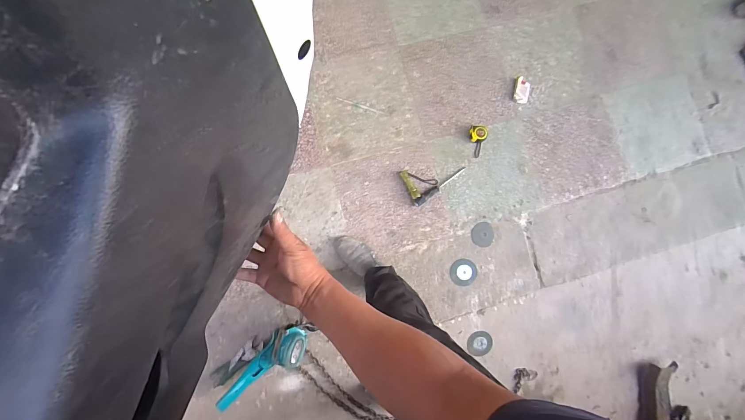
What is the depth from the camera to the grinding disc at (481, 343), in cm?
126.5
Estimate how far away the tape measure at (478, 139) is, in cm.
125.9
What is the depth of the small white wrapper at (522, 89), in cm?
131.0
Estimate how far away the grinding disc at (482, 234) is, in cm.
126.9
